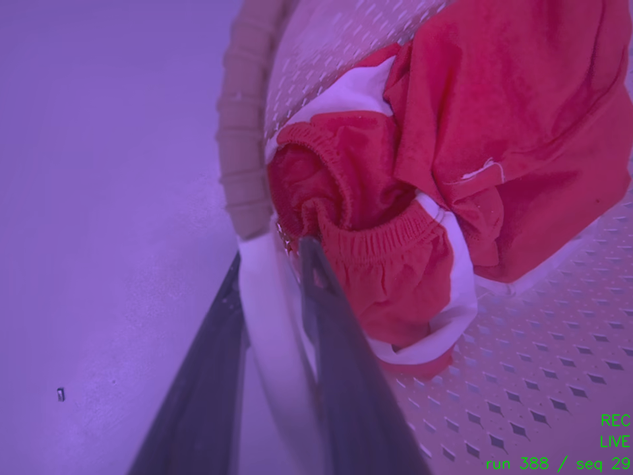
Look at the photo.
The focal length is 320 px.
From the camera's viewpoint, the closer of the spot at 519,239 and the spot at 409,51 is the spot at 409,51.
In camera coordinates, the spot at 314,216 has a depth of 18.9 cm.
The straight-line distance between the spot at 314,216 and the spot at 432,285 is 7.8 cm.
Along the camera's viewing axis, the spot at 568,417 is 18.1 cm out.
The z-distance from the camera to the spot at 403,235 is 17.1 cm.
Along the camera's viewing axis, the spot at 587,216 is 23.4 cm out.
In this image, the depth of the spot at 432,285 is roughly 18.9 cm.
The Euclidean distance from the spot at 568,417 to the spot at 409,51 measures 22.6 cm.
